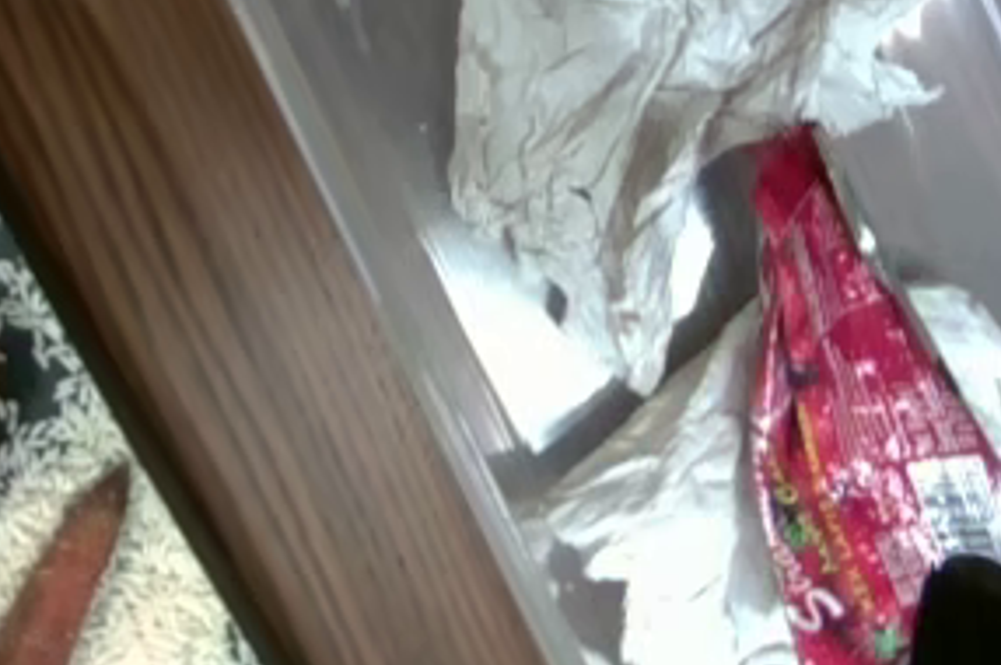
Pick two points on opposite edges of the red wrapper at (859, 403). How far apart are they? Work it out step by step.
Real size ~ 4.7 cm
Endpoints: (752, 430), (949, 381)
Size in pixels = sqrt((949 - 752)**2 + (430 - 381)**2) = 203 px
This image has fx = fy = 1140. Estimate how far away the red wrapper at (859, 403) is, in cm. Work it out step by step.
Distance from the camera = focal length * real size / size in pixels = 1140 * 4.7 / 203 = 26.4 cm
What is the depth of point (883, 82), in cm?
27.7
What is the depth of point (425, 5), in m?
0.293
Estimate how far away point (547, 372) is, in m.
0.307
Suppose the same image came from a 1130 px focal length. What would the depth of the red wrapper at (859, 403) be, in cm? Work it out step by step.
Distance from the camera = focal length * real size / size in pixels = 1130 * 4.7 / 203 = 26.2 cm
